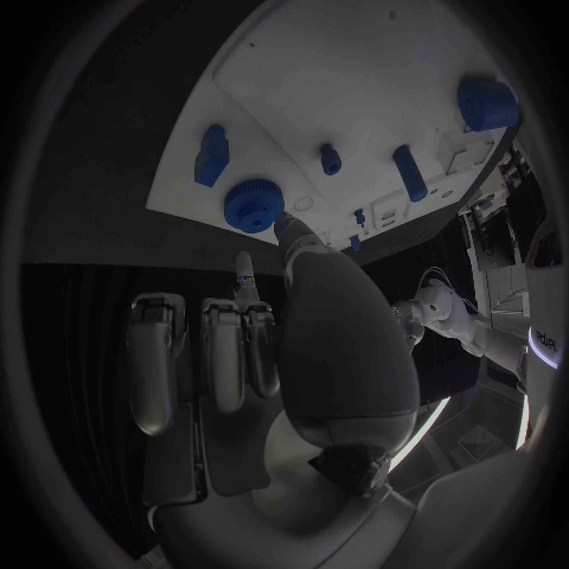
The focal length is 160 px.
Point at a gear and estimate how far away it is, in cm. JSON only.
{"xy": [253, 203], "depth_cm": 13.2}
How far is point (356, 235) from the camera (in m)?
0.31
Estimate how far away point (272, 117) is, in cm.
6.7
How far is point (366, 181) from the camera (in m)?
0.13
